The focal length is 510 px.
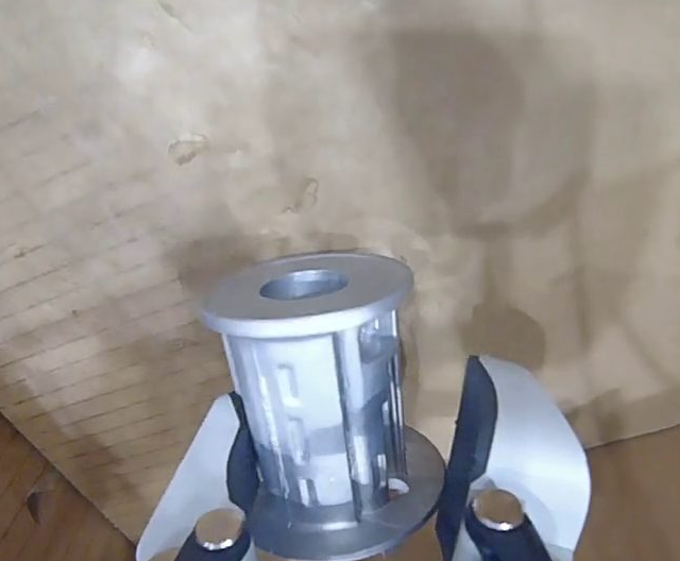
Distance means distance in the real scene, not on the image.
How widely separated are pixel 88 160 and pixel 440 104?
8.8cm

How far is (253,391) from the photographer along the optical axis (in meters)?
0.101

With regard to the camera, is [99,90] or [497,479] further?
[99,90]

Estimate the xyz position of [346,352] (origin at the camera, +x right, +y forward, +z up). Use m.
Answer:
(0.001, 0.096, -0.014)

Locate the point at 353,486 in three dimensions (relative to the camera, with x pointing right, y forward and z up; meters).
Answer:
(0.002, 0.100, -0.043)

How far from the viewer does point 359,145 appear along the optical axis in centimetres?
13.6

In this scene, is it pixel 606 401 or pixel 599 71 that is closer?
pixel 599 71

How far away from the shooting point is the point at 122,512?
0.642 feet

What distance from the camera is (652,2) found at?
4.65 inches

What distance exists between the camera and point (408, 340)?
0.526 ft

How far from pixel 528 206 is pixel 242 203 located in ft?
0.252

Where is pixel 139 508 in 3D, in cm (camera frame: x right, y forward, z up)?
(-8.1, 19.5, -9.1)

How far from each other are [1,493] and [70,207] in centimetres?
9.8

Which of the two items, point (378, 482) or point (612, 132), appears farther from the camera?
point (612, 132)

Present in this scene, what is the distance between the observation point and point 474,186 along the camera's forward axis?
0.458 ft

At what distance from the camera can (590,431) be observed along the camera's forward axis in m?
0.174

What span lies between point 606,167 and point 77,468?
7.85 inches

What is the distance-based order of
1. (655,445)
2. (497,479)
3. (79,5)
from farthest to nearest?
(655,445) > (79,5) > (497,479)

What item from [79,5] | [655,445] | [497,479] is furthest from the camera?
[655,445]

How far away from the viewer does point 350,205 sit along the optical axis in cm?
14.3

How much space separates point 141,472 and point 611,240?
17.7 centimetres

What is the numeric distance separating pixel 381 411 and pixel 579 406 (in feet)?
0.341

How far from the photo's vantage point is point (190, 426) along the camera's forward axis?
0.578 feet
